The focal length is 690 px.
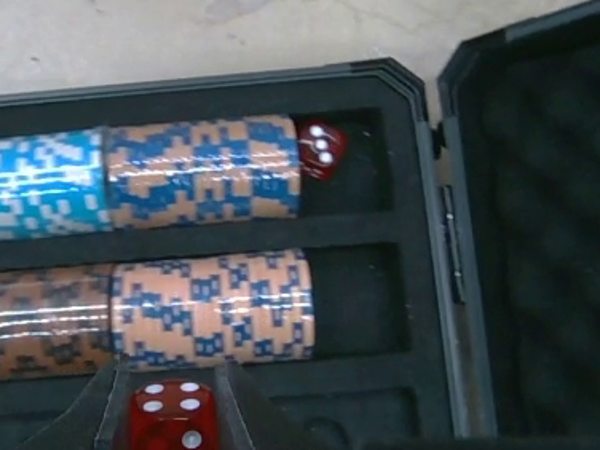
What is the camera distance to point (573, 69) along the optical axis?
256mm

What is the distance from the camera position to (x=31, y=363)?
0.231m

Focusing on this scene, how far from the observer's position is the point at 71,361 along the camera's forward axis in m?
0.233

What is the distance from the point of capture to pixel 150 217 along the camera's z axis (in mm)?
246

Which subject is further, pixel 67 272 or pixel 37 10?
pixel 37 10

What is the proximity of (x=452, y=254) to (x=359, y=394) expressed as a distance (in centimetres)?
6.2

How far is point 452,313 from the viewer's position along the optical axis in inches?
10.33

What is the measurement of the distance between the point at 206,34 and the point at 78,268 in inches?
5.26

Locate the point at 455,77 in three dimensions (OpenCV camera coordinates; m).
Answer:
(0.056, -0.054, 0.264)

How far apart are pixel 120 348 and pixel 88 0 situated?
0.173 meters

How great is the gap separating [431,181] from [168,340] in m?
0.112

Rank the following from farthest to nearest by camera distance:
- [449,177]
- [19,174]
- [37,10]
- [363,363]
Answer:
[37,10] → [449,177] → [363,363] → [19,174]

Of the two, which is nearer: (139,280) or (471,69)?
(139,280)

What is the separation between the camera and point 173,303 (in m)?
0.233

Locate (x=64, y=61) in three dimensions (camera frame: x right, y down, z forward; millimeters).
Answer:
(-109, -76, 308)

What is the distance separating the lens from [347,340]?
27.0cm

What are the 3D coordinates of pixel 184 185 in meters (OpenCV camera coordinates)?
(-0.041, -0.014, 0.241)

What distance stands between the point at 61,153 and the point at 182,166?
0.144 ft

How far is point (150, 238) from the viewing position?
251 millimetres

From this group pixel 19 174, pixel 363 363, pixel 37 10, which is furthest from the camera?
pixel 37 10

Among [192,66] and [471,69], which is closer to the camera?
[471,69]

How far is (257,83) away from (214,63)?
2.42 inches

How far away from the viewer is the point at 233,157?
243 millimetres
